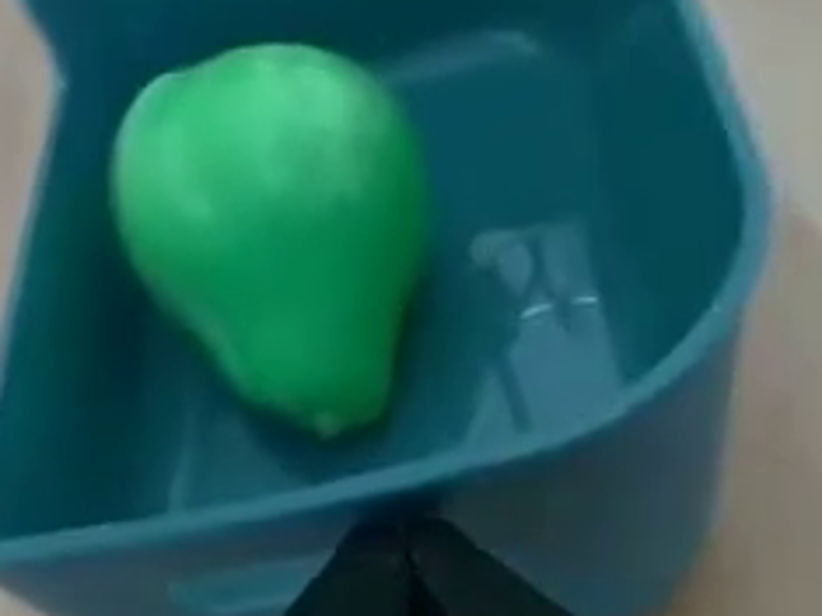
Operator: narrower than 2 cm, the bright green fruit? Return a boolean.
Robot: false
